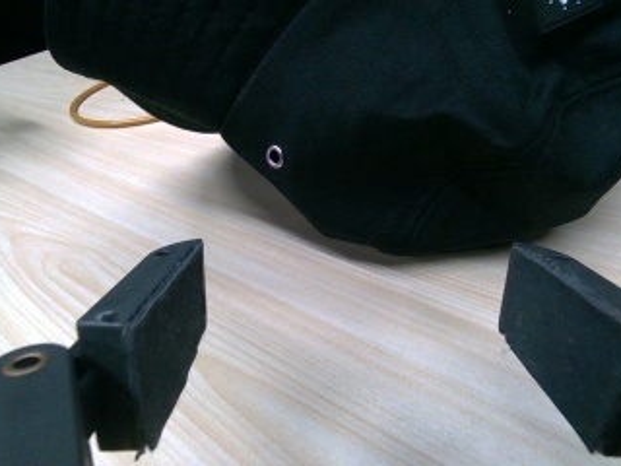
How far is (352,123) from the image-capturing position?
15.3cm

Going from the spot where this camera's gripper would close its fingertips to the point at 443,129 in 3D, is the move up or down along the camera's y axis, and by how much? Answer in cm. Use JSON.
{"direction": "up", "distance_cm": 4.3}

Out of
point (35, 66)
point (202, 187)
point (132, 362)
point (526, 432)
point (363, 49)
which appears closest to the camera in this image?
point (132, 362)

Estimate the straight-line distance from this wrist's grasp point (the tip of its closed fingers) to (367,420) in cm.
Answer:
5.8

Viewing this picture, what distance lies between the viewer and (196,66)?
0.540 feet

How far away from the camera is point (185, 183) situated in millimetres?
266

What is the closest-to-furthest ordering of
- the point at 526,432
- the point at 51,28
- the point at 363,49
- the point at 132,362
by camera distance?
the point at 132,362, the point at 526,432, the point at 363,49, the point at 51,28

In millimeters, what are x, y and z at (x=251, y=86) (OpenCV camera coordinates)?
(-23, -56, 161)

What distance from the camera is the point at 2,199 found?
28.2cm

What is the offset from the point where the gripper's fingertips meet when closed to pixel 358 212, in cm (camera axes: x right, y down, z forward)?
(1.1, -1.5, 6.4)

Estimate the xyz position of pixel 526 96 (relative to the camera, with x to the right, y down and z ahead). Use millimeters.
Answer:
(75, -47, 145)

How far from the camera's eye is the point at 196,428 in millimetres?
140

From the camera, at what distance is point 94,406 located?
0.07 meters

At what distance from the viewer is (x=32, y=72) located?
0.54 metres

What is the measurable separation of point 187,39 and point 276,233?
0.10m

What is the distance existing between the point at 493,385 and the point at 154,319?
115 millimetres

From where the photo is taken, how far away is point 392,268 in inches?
7.26

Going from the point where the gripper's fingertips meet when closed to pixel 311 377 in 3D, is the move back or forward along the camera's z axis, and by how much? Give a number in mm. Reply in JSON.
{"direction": "forward", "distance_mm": 36}

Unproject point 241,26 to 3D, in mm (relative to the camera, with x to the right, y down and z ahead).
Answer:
(-25, -75, 152)

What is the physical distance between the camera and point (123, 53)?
0.17 meters

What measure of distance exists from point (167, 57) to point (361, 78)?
78 millimetres

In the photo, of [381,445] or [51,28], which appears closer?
[381,445]

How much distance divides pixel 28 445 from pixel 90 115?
401 mm

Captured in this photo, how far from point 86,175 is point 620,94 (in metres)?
0.30

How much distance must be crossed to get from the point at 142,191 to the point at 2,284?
0.295 ft

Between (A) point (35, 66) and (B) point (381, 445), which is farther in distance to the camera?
(A) point (35, 66)

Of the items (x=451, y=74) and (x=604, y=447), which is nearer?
(x=604, y=447)
